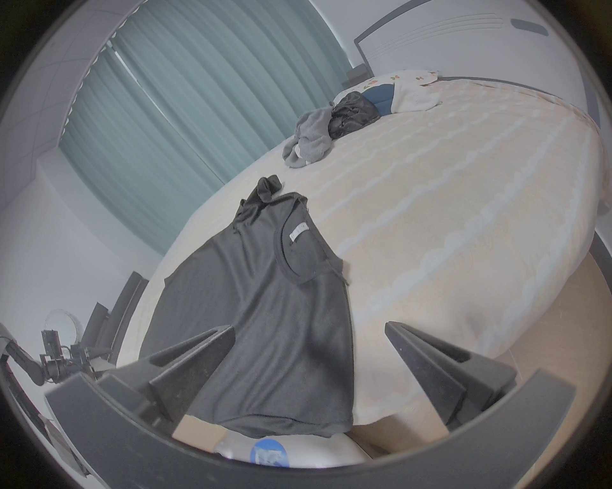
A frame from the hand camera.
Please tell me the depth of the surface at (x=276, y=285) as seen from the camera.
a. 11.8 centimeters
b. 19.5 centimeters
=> b
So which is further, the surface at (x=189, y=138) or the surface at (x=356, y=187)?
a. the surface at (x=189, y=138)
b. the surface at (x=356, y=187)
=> a
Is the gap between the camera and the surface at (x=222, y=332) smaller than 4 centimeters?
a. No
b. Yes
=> a
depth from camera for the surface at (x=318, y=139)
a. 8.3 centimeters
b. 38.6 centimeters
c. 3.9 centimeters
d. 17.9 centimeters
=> b
